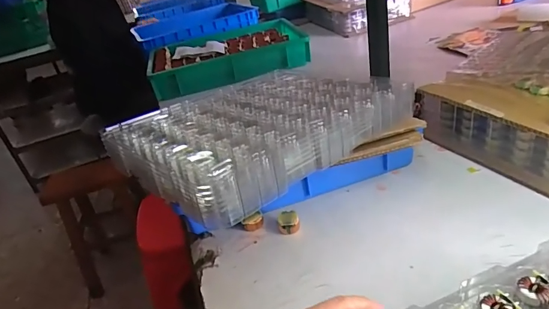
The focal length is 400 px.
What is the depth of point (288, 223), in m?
0.514
